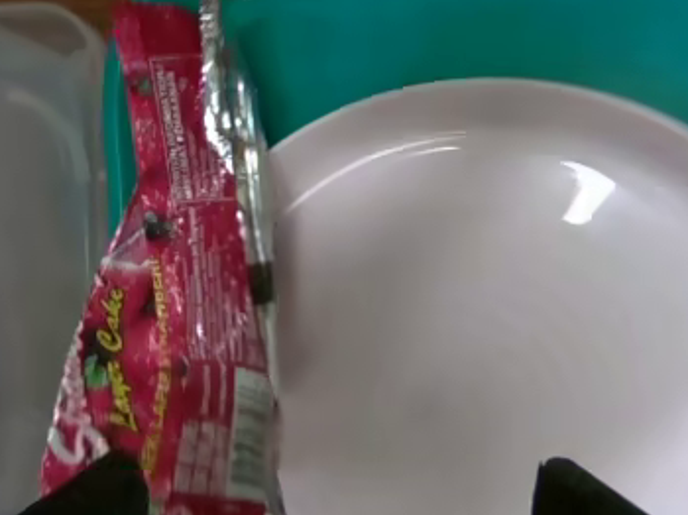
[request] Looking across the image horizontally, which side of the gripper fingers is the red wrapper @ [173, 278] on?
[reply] Left
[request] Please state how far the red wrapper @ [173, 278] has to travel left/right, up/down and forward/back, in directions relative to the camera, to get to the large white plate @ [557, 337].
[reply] Right by 10.3 centimetres, down by 1.7 centimetres, forward by 1.1 centimetres
